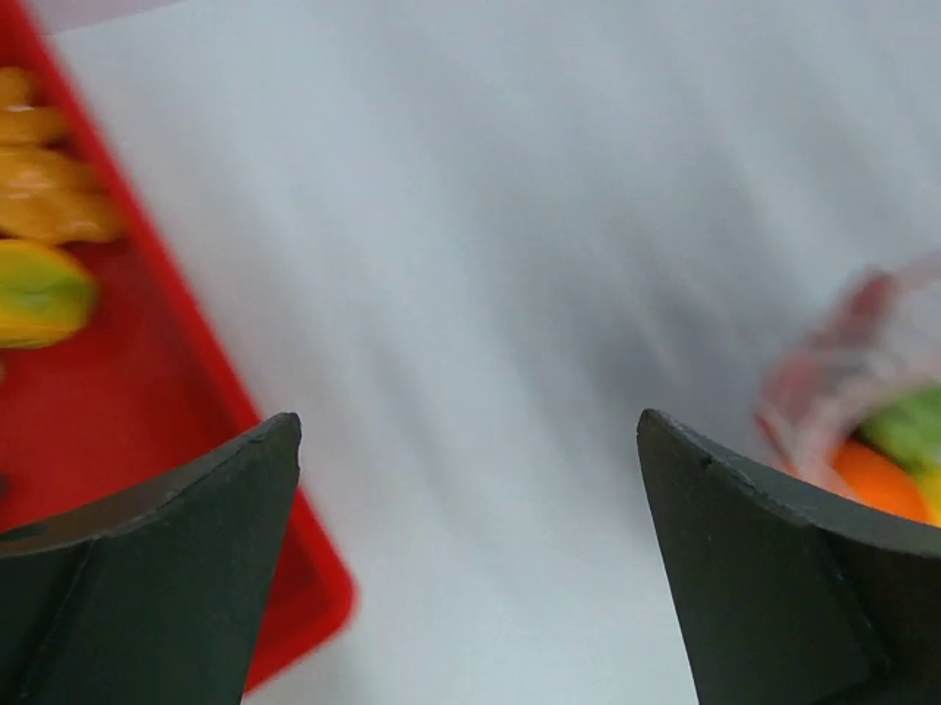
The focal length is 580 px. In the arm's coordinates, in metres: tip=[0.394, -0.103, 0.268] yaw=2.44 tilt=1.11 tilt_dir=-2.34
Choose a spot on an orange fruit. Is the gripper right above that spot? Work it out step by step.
Orange fruit: pixel (879, 483)
Spot straight below the gripper: (419, 465)
Gap right in the picture ≈ 0.208 m
Gap up in the picture ≈ -0.015 m
Picture right, in the arm's axes = (cos(yaw), sin(yaw)) = (cos(2.44), sin(2.44)) = (-0.764, 0.645)
Picture up, in the arm's axes = (-sin(yaw), cos(yaw)) = (-0.645, -0.764)
Move = gap right × picture right + gap up × picture up = 0.208 × (-0.764, 0.645) + (-0.015) × (-0.645, -0.764) = (-0.149, 0.146) m
Goal = tip + move = (0.394, -0.103) + (-0.149, 0.146) = (0.245, 0.043) m
Distance to move = √((-0.149)² + 0.146²) = 0.209 m
Lined up (within 0.02 m)? 0.209 ≥ 0.02, so no
